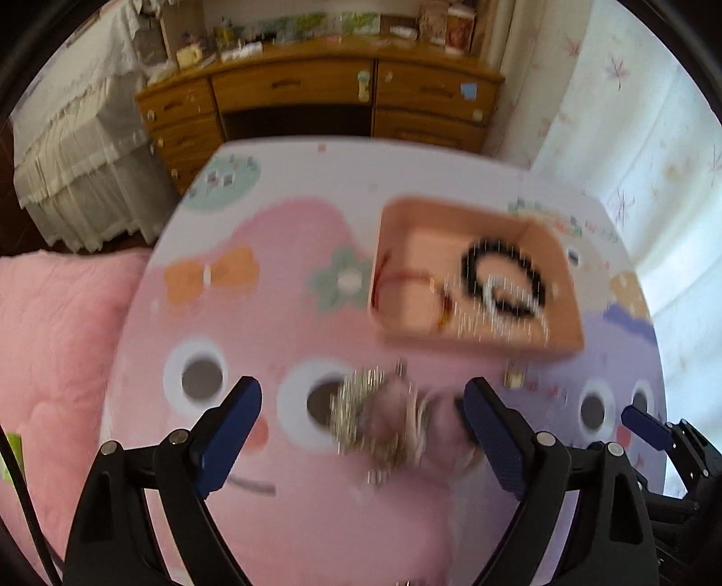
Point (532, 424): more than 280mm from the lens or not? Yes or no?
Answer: no
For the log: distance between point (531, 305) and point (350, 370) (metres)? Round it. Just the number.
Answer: 0.18
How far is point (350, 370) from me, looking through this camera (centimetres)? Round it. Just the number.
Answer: 21
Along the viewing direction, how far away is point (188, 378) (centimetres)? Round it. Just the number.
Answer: 20
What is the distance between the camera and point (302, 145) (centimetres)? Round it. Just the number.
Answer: 35
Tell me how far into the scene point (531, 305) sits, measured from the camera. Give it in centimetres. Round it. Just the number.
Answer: 22
